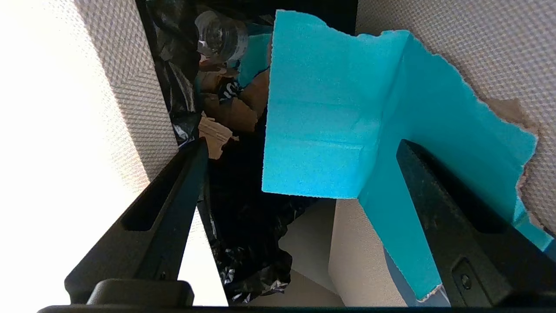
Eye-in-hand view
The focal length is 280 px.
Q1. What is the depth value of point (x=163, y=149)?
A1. 11.5 cm

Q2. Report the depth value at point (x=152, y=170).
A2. 11.4 cm

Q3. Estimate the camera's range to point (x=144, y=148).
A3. 10.9 cm

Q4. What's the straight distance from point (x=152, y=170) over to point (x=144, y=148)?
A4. 1.0 cm

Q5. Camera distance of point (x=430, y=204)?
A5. 9.4 cm

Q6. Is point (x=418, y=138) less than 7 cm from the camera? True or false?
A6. False

